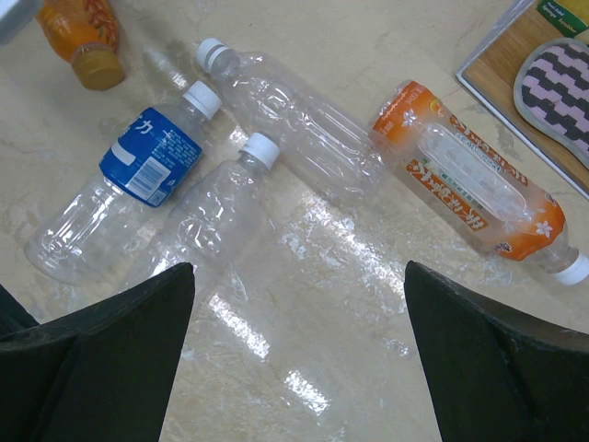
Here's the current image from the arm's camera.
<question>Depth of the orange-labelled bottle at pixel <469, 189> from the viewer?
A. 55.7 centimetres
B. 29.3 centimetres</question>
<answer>B. 29.3 centimetres</answer>
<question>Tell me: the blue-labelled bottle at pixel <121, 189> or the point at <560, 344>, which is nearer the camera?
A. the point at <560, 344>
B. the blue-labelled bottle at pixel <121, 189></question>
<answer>A. the point at <560, 344></answer>
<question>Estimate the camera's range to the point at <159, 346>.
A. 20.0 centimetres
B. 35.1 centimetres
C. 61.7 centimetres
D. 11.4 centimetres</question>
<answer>D. 11.4 centimetres</answer>
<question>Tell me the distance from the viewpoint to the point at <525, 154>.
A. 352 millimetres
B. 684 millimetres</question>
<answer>A. 352 millimetres</answer>
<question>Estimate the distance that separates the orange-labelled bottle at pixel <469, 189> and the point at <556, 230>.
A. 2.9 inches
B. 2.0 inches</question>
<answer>A. 2.9 inches</answer>
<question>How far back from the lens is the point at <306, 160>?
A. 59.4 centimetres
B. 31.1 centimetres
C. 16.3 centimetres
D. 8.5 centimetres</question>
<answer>B. 31.1 centimetres</answer>
